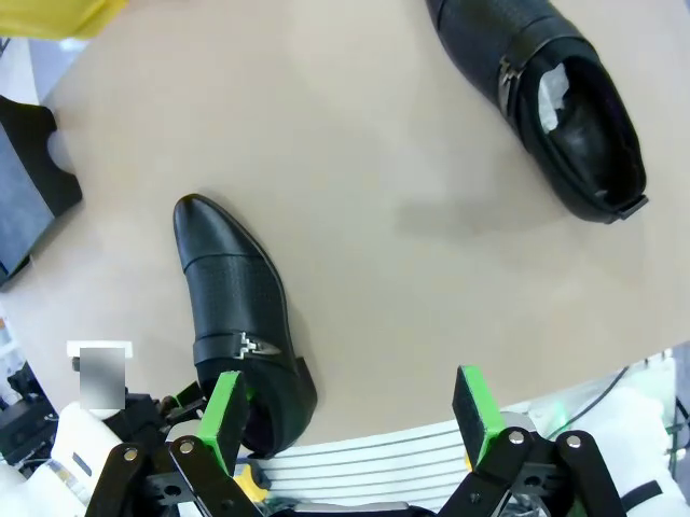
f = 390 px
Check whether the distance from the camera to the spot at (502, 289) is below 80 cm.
Yep.
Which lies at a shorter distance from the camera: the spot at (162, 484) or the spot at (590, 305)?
The spot at (162, 484).
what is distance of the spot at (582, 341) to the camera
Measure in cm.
About 32.4 cm.
